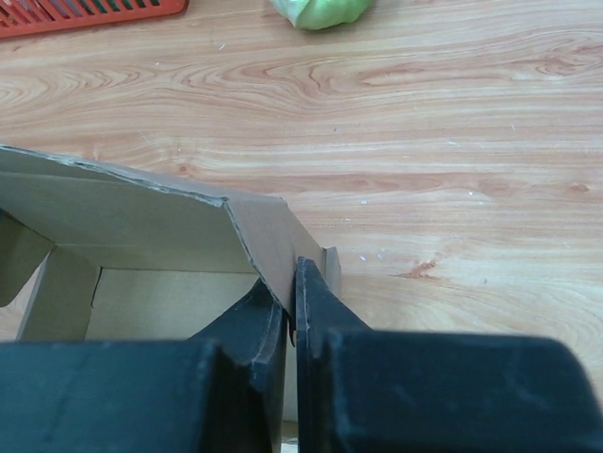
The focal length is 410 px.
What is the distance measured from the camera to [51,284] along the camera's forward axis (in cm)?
25.0

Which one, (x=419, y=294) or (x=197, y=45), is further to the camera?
(x=197, y=45)

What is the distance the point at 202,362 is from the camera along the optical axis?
34 mm

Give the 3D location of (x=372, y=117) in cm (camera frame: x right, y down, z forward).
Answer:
(5.3, -8.2, 30.4)

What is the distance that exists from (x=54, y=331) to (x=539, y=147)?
338mm

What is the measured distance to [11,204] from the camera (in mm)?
196

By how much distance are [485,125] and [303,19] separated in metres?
0.161

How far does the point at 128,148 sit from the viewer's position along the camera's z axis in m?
0.339

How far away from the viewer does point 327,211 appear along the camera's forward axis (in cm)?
28.0

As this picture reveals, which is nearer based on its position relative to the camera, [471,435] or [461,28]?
[471,435]

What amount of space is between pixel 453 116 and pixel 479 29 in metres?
0.086

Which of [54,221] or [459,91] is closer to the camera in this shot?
[54,221]

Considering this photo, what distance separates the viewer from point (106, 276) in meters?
0.285

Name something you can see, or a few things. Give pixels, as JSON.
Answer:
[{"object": "wall", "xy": [268, 241]}]

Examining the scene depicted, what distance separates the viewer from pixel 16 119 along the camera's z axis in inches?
15.05

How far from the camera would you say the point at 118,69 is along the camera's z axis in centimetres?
38.3

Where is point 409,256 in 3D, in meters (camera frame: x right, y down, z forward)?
(0.068, 0.019, 0.257)

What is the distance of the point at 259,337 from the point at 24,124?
1.347 feet
